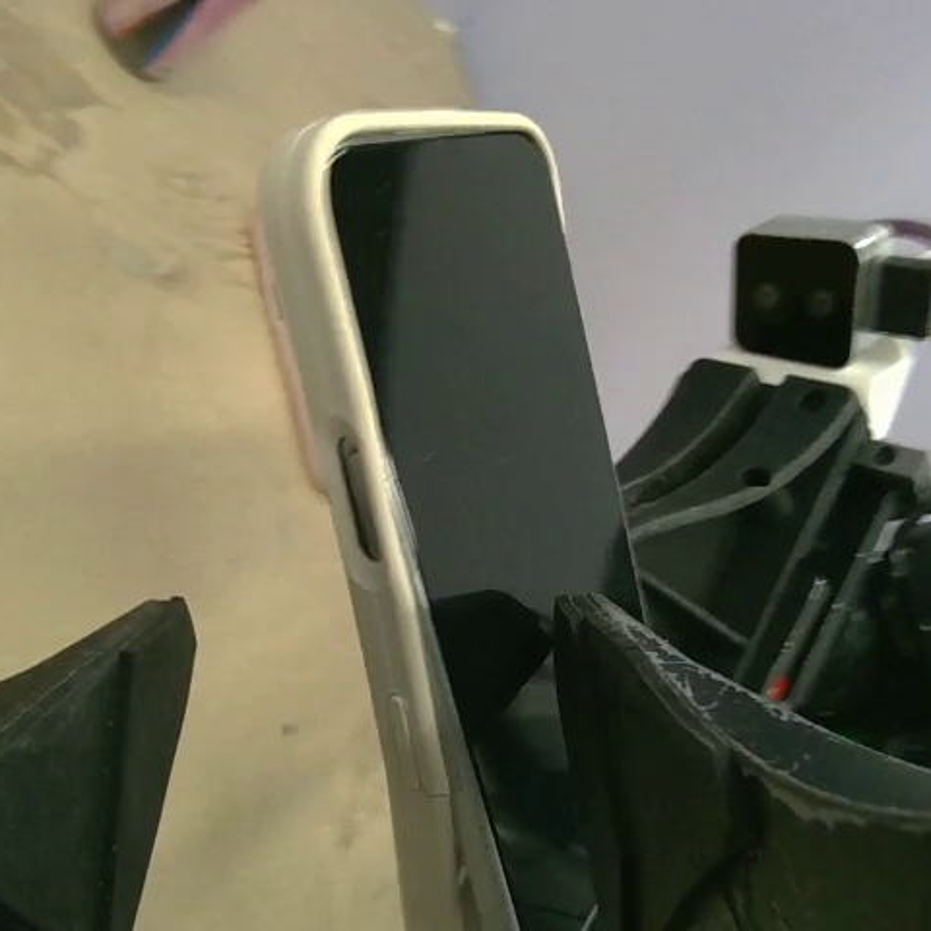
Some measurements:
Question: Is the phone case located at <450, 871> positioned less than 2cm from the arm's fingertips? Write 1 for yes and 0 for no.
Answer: 0

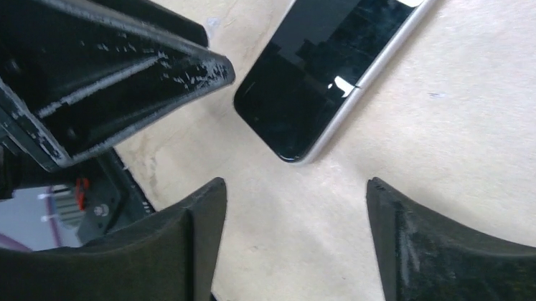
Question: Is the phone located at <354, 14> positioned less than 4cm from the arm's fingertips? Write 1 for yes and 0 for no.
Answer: 0

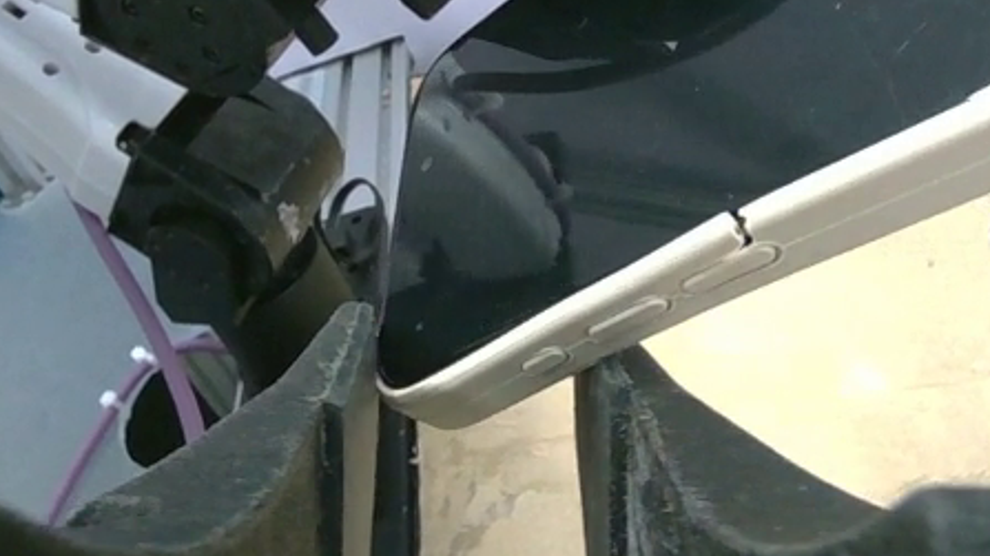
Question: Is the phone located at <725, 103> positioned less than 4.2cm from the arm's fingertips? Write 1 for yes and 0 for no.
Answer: 0

